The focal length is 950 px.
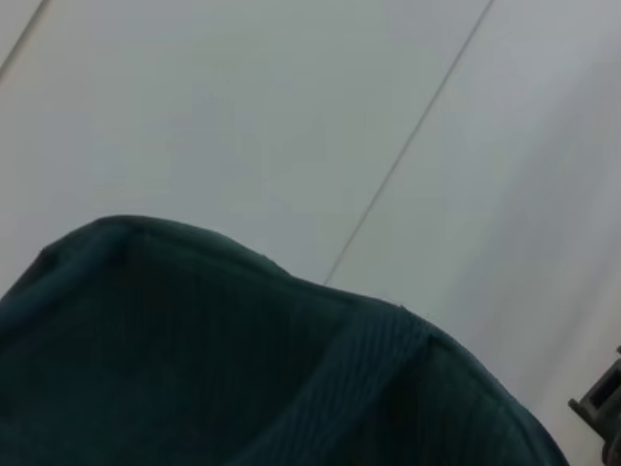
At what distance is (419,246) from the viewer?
2.879 feet

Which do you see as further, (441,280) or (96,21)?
(441,280)

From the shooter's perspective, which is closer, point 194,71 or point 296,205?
point 194,71

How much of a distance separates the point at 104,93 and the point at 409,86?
299mm

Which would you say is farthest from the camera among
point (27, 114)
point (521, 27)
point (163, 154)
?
point (521, 27)

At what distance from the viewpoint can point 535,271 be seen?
111.4cm

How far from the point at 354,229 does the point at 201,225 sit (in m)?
0.184

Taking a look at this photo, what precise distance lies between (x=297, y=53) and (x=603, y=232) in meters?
0.725

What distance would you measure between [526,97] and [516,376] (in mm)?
446

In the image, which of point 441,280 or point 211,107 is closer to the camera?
point 211,107

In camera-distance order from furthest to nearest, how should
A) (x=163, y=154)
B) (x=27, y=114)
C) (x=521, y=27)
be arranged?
(x=521, y=27), (x=163, y=154), (x=27, y=114)

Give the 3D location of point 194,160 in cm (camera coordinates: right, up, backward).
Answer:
(-7.3, 4.6, -59.7)

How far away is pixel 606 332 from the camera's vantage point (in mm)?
1432

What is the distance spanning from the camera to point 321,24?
0.632 m

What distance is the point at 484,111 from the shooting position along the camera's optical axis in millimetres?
858

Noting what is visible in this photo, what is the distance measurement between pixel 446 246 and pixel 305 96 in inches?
12.38

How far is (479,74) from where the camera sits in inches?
32.32

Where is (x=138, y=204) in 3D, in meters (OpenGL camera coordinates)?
(-0.104, 0.018, -0.575)

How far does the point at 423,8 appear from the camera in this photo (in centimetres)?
71.4

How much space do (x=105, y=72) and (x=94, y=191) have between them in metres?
0.072

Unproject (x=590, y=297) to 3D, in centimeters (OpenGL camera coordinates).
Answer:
(37.7, -8.7, -131.0)

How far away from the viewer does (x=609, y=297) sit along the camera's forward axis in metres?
1.372

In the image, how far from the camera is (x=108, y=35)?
19.82 inches
